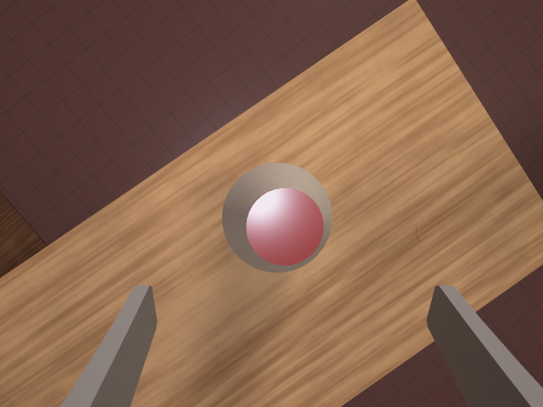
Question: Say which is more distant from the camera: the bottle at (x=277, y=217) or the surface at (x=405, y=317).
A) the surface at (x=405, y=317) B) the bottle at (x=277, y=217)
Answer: A

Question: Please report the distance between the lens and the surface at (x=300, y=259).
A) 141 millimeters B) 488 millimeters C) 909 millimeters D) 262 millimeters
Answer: A

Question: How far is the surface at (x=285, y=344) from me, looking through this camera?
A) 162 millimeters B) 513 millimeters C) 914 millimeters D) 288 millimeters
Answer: D

